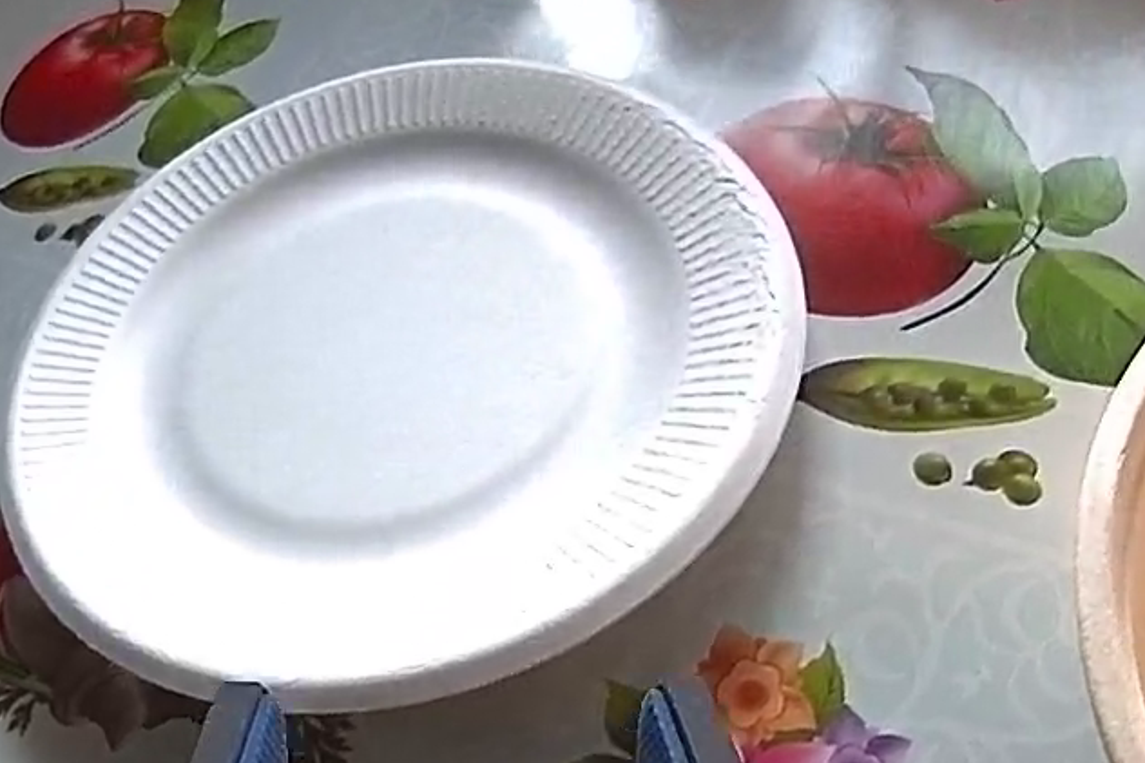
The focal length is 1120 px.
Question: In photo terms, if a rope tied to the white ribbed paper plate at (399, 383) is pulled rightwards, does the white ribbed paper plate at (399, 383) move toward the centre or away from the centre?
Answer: toward the centre

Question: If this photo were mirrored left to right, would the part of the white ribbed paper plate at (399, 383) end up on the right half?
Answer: yes

